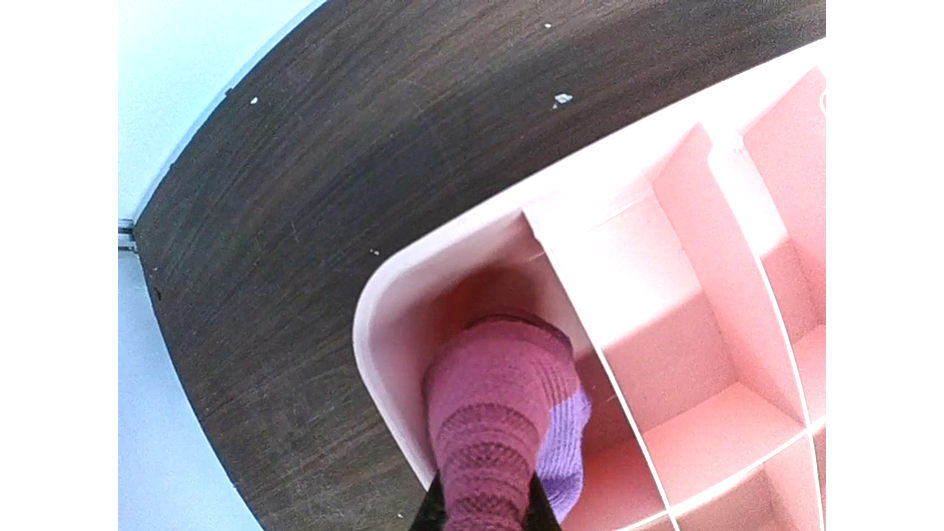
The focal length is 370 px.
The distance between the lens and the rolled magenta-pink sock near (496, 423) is 7 cm.
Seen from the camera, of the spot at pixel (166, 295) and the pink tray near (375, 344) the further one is the spot at pixel (166, 295).
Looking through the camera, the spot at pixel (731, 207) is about 9 cm away.
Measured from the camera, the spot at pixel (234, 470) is 23 cm away.
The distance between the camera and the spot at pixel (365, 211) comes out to 20 cm.
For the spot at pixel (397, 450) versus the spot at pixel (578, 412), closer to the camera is the spot at pixel (578, 412).
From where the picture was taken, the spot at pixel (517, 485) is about 6 cm away.
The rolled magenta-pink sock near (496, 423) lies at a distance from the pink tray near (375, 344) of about 5 cm.
